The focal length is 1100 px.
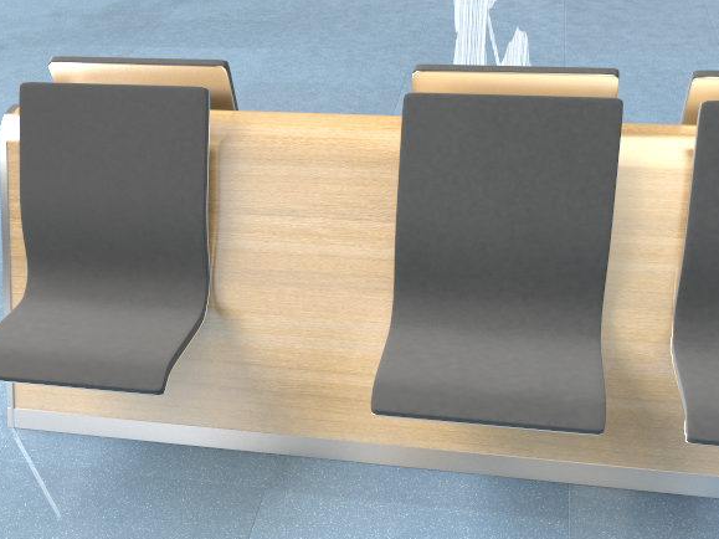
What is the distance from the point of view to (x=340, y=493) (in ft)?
8.91

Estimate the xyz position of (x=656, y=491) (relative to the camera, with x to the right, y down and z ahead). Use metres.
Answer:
(0.72, 0.54, 2.73)

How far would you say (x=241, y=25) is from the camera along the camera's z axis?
6191 millimetres

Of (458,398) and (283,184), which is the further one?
(283,184)

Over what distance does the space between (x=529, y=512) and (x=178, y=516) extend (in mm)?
851

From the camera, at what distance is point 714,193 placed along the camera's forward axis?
2.54 metres

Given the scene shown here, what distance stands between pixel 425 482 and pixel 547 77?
103 cm

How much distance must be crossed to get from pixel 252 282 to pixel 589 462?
95cm

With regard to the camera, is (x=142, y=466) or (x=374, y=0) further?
(x=374, y=0)

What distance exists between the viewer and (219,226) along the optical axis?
278cm

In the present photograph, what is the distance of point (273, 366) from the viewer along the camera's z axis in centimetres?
282

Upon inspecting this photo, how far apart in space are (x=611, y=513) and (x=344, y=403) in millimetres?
699

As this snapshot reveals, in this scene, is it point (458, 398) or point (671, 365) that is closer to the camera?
point (458, 398)

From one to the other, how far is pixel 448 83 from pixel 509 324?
62 centimetres

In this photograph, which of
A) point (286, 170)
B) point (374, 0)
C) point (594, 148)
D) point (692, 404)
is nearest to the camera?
point (692, 404)

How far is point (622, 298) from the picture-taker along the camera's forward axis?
2.67 m

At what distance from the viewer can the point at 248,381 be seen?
9.30 ft

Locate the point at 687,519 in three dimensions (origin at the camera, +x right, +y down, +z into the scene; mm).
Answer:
(771, 592, 2641)

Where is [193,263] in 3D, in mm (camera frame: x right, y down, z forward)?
(-420, -15, 2763)

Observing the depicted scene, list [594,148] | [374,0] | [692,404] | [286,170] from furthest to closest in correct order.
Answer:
[374,0]
[286,170]
[594,148]
[692,404]

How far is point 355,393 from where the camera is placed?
9.19 feet

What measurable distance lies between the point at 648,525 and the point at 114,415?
1382 millimetres

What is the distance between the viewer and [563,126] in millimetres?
2571
